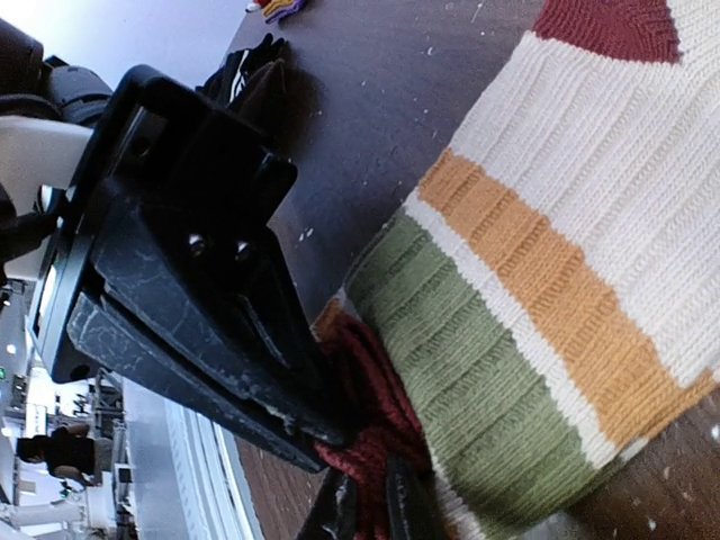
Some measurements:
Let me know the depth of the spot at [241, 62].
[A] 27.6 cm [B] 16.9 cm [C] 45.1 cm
[A] 27.6 cm
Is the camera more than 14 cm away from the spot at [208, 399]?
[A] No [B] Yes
[A] No
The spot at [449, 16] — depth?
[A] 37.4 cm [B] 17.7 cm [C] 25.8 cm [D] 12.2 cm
[D] 12.2 cm
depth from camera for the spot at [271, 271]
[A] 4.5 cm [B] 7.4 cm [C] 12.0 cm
[C] 12.0 cm
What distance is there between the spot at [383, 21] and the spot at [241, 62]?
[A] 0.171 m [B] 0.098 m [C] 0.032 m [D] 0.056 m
[A] 0.171 m
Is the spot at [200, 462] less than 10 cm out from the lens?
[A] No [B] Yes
[A] No
